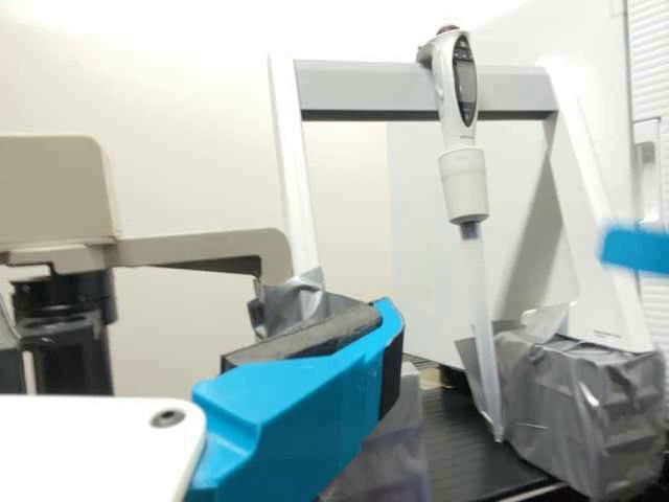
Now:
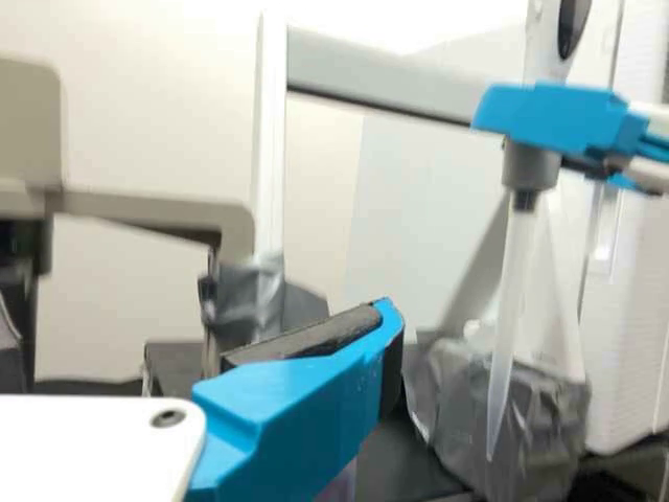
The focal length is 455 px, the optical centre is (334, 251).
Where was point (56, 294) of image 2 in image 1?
[133, 343]
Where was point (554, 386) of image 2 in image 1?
[621, 359]
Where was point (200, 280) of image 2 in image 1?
[249, 304]
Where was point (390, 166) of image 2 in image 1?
[419, 168]
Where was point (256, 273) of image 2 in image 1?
[298, 292]
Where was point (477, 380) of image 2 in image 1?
[540, 366]
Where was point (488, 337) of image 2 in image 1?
[548, 320]
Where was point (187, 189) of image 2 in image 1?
[234, 226]
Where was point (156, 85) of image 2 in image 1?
[191, 135]
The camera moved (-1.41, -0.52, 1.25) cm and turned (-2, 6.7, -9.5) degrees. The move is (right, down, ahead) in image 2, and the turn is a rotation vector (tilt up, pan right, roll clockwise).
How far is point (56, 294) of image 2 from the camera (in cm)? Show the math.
Same point in image 1: (133, 343)
Lens distortion: small
With the camera's turn undone = (133, 343) rotated by (2, -6.7, 9.5) degrees = (55, 291)
Shift in y = 291 - 294 = -3 px, too small to triangulate
Depth ≈ 101.4 cm
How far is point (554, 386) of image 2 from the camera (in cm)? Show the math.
Same point in image 1: (621, 359)
Lens distortion: small
With the camera's turn undone = (621, 359) rotated by (2, -6.7, 9.5) degrees = (531, 375)
Shift in x = 531 - 554 = -23 px
Pixels from centre = 531 - 334 = 197 px
Depth = (focal length × move right - pixels from centre × move ahead) / shift = (455 × (-1.41) - 197 × 1.25) / (-23) = (-641.55 - 246.25) / (-23) = -887.8 / (-23) = 38.6 cm
